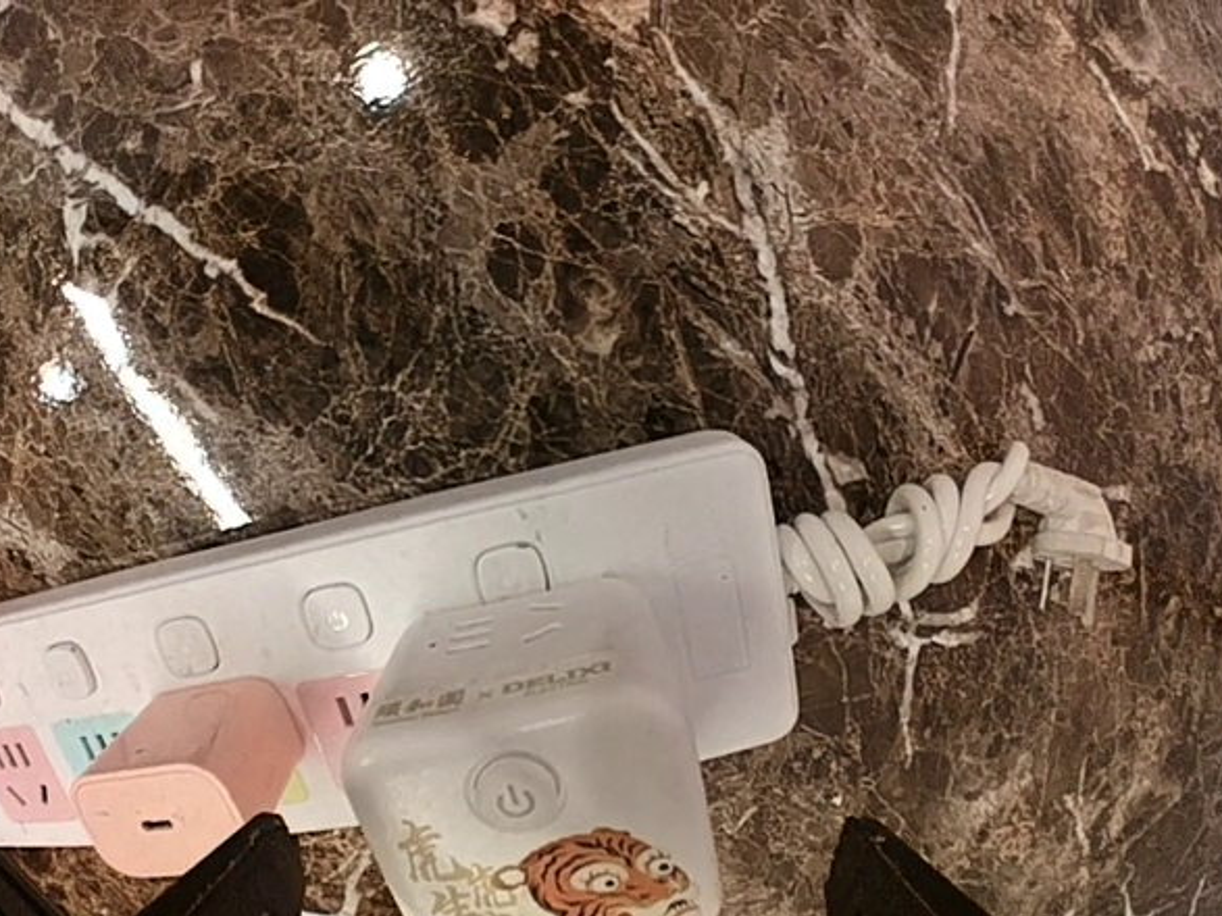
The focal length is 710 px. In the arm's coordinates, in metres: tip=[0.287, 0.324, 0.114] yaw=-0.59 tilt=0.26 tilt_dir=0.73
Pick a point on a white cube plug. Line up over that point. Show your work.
White cube plug: at (533, 802)
Spot straight below the gripper: (563, 823)
Gap right in the image ≈ -0.004 m
Gap up in the image ≈ 0.004 m
Image right, in the arm's axes = (cos(yaw), sin(yaw)) = (cos(-0.59), sin(-0.59)) = (0.831, -0.556)
Image up, in the arm's axes = (-sin(yaw), cos(yaw)) = (0.556, 0.831)
Move = gap right · image right + gap up · image up = -0.004 · (0.831, -0.556) + 0.004 · (0.556, 0.831) = (-0.001, 0.006) m
Goal = tip + move = (0.287, 0.324) + (-0.001, 0.006) = (0.286, 0.330) m
Distance to move = √((-0.001)² + 0.006²) = 0.006 m
Lined up before moving (within 0.02 m)? 0.006 < 0.02, so yes
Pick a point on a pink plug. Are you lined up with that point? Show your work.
Pink plug: at (186, 775)
Spot straight below the gripper: (563, 823)
Gap right in the image ≈ -0.072 m
Gap up in the image ≈ -0.005 m, after correcting for the viewing angle (in raw pixels, the point is above the landing spot)
Image right, in the arm's axes = (cos(yaw), sin(yaw)) = (cos(-0.59), sin(-0.59)) = (0.831, -0.556)
Image up, in the arm's axes = (-sin(yaw), cos(yaw)) = (0.556, 0.831)
Move = gap right · image right + gap up · image up = -0.072 · (0.831, -0.556) + (-0.005) · (0.556, 0.831) = (-0.063, 0.036) m
Goal = tip + move = (0.287, 0.324) + (-0.063, 0.036) = (0.224, 0.360) m
Distance to move = √((-0.063)² + 0.036²) = 0.073 m
Lined up (within 0.02 m)? 0.073 ≥ 0.02, so no
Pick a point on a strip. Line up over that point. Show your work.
Strip: at (169, 604)
Spot straight below the gripper: (563, 823)
Gap right in the image ≈ -0.093 m
Gap up in the image ≈ 0.016 m
Image right, in the arm's axes = (cos(yaw), sin(yaw)) = (cos(-0.59), sin(-0.59)) = (0.831, -0.556)
Image up, in the arm's axes = (-sin(yaw), cos(yaw)) = (0.556, 0.831)
Move = gap right · image right + gap up · image up = -0.093 · (0.831, -0.556) + 0.016 · (0.556, 0.831) = (-0.068, 0.065) m
Goal = tip + move = (0.287, 0.324) + (-0.068, 0.065) = (0.219, 0.389) m
Distance to move = √((-0.068)² + 0.065²) = 0.094 m
Lined up before moving (within 0.02 m)? 0.094 ≥ 0.02, so no
